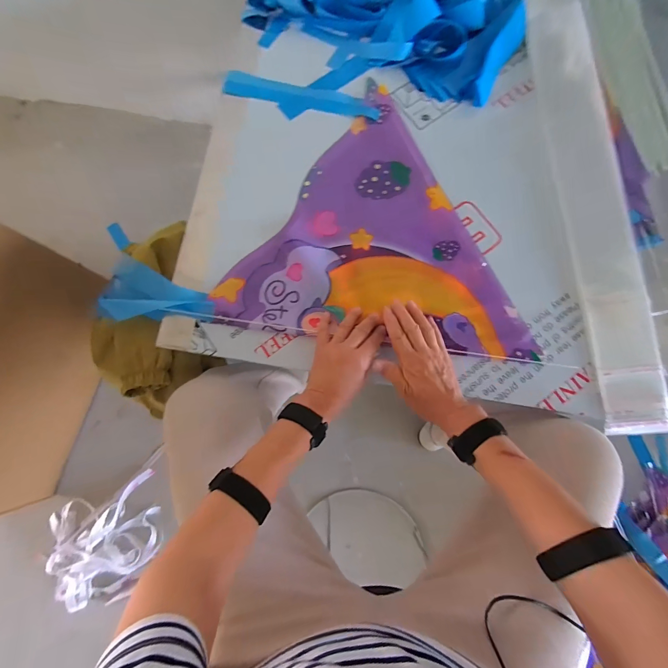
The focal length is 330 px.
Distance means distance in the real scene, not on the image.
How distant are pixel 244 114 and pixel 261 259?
10.47 inches

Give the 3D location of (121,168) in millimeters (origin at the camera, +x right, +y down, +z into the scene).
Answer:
(-929, -725, 1422)

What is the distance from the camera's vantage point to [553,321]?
1.634ft

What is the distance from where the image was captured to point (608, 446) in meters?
0.440

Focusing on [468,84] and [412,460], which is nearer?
[468,84]

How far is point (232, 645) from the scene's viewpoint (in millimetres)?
351

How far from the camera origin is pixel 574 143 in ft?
1.712

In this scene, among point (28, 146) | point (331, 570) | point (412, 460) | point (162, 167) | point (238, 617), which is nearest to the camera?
point (238, 617)

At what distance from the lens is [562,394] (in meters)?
0.476

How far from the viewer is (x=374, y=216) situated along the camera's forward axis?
532 millimetres

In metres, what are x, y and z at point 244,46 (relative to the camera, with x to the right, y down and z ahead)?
(-0.164, -0.528, 0.597)

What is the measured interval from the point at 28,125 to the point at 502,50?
152.1cm

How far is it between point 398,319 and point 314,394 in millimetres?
156

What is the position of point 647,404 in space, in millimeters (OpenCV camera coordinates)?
(458, 102, 475)

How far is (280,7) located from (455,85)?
1.141ft

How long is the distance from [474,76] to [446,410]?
0.563m

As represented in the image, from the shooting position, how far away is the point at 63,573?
80.7 centimetres

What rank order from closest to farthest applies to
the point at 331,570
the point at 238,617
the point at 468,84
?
1. the point at 238,617
2. the point at 331,570
3. the point at 468,84

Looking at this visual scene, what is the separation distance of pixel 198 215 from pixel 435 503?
83.8cm

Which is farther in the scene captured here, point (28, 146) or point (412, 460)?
point (28, 146)

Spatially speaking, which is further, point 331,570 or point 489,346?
point 489,346

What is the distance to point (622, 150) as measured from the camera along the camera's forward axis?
0.528 meters

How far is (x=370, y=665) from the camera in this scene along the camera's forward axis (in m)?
0.295
